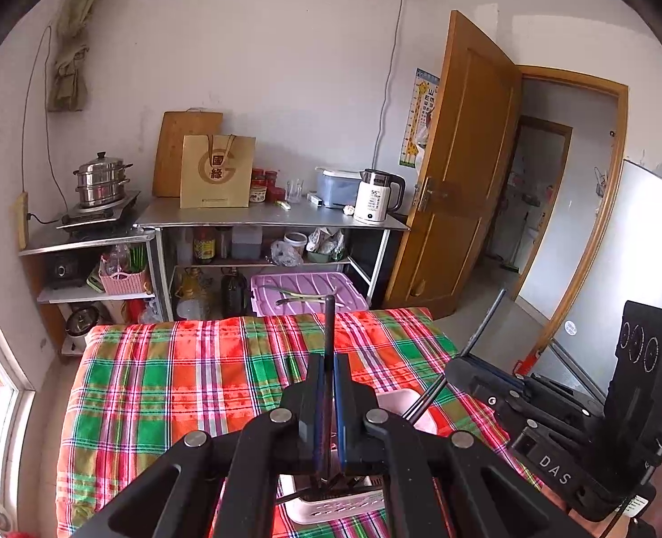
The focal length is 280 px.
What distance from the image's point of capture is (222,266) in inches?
53.65

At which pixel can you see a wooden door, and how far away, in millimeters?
(459, 165), 1272 millimeters

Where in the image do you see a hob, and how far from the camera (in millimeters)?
(103, 214), 775 millimeters

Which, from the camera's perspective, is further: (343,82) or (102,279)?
(343,82)

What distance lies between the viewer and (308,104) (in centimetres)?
126.8

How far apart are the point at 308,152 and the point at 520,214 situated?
3.269 metres

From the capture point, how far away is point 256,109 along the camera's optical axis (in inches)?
47.05

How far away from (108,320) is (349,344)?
4.423ft

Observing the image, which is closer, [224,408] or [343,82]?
[224,408]

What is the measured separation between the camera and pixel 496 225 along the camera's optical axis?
305.8cm

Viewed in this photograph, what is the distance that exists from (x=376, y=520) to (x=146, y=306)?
1362mm

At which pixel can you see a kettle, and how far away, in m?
[376,196], 1.162 m

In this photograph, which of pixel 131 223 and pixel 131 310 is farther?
pixel 131 310

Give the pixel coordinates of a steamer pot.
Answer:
(102, 178)

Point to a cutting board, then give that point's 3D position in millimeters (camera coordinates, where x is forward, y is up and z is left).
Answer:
[169,155], at (1087, 565, 778)

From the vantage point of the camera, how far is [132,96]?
35.03 inches

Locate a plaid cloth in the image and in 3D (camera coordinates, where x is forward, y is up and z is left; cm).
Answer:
(226, 380), at (39.1, -17.5, 16.7)

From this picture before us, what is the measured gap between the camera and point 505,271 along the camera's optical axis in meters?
3.278

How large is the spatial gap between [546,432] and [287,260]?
1.422 metres

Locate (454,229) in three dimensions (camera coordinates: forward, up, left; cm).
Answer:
(150.5, 24.5, -72.7)

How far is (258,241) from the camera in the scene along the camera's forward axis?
138.3 centimetres

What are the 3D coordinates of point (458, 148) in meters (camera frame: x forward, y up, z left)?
(1.217, 0.633, -0.654)

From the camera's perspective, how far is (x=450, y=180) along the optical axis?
1294 millimetres
